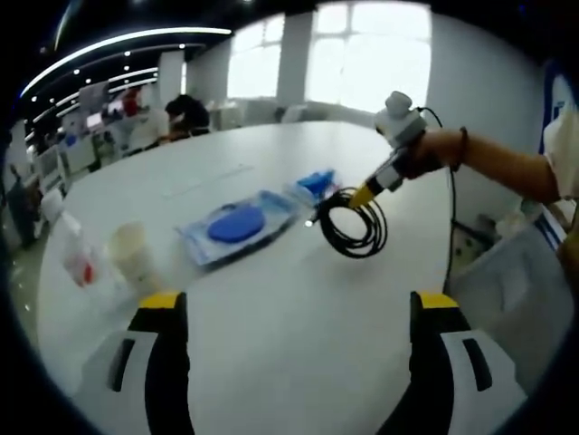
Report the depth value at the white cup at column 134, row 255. 155 millimeters
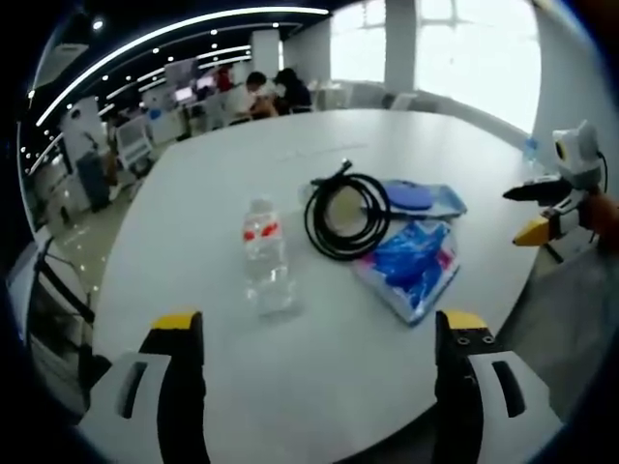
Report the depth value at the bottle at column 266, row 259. 218 millimeters
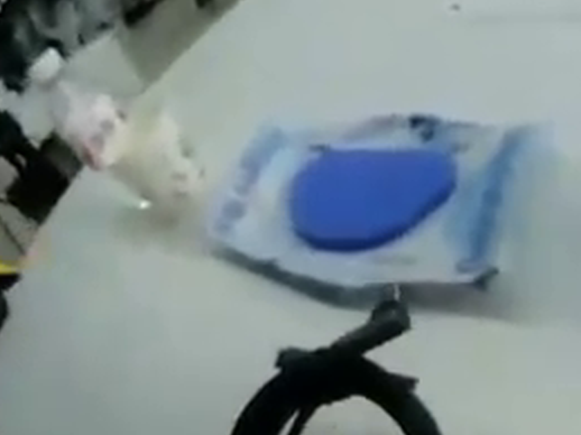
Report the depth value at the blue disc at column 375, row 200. 261 millimeters
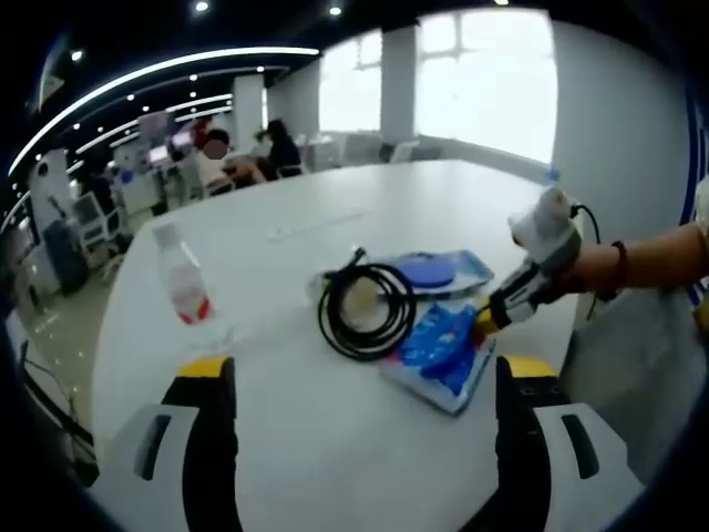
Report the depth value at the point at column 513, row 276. 262 millimeters
